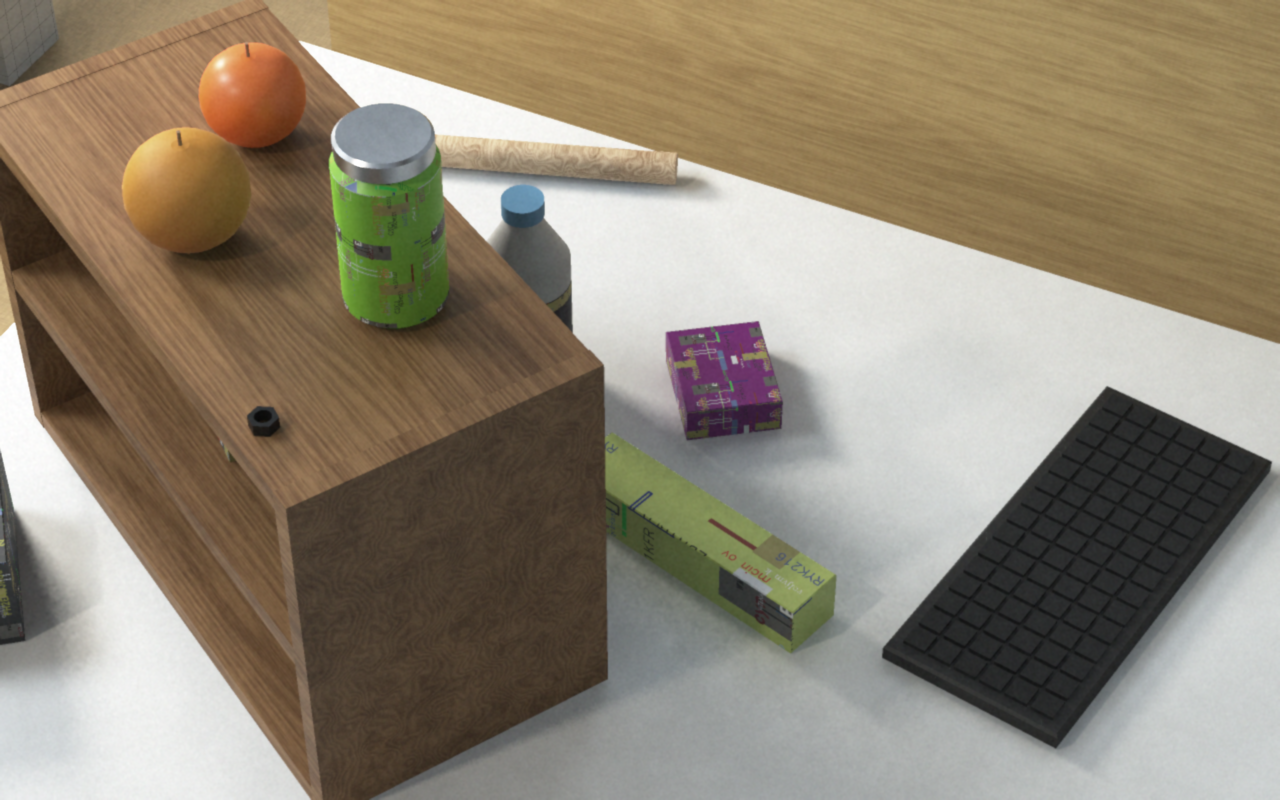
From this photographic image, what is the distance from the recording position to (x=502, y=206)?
1.908 metres

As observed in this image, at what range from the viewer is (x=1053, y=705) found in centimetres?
180.0

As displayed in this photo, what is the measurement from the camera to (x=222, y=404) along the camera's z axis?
161.7 cm

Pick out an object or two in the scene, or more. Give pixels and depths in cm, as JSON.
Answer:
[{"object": "box", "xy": [723, 380], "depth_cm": 199.6}]

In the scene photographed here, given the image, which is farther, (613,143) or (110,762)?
(613,143)

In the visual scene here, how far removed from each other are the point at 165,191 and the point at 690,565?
0.446 metres

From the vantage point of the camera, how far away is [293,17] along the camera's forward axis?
145.95 inches

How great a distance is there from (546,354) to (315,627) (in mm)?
207

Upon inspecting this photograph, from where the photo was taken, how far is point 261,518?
1.735 m

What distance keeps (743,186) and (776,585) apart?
0.453m

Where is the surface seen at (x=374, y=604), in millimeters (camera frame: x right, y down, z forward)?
(-155, 120, 1653)

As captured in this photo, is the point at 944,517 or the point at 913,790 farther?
the point at 944,517

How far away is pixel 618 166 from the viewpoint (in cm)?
217.7

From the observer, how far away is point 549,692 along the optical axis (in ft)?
5.933

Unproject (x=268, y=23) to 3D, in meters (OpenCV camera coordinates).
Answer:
(-0.246, -0.250, 1.874)

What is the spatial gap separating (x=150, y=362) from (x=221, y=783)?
27.7cm

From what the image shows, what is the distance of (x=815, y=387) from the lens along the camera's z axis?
203.1cm

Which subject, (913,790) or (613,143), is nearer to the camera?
(913,790)
